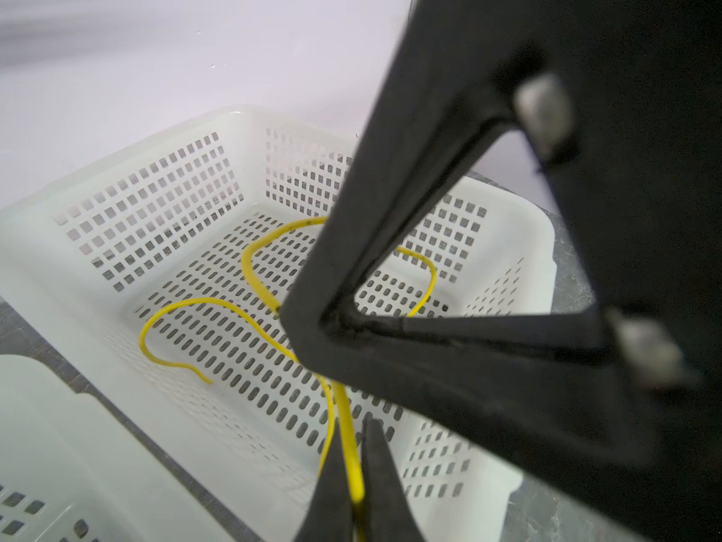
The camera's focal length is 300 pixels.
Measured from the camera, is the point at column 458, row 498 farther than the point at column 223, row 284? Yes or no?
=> No.
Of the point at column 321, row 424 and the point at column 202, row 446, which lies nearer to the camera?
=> point at column 202, row 446
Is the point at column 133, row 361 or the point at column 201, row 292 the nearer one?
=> point at column 133, row 361
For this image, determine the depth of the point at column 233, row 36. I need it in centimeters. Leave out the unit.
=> 33.6
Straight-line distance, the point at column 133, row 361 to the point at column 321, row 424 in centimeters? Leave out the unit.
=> 13.0
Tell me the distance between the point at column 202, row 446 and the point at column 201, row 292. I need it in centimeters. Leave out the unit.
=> 19.7
